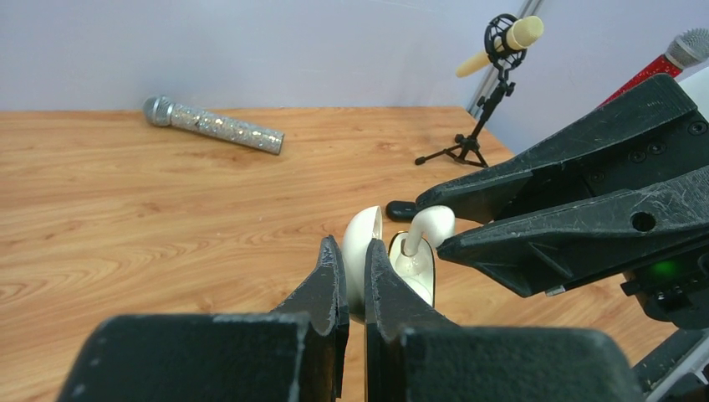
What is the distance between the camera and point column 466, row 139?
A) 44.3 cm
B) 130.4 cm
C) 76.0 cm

C

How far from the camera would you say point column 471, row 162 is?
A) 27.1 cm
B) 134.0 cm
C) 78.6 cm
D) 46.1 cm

C

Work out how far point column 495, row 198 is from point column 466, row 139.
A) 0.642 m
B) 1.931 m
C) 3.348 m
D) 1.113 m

A

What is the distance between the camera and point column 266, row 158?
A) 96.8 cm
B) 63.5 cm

B

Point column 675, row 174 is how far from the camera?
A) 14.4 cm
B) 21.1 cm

A

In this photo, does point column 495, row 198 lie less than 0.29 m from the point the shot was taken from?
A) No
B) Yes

B

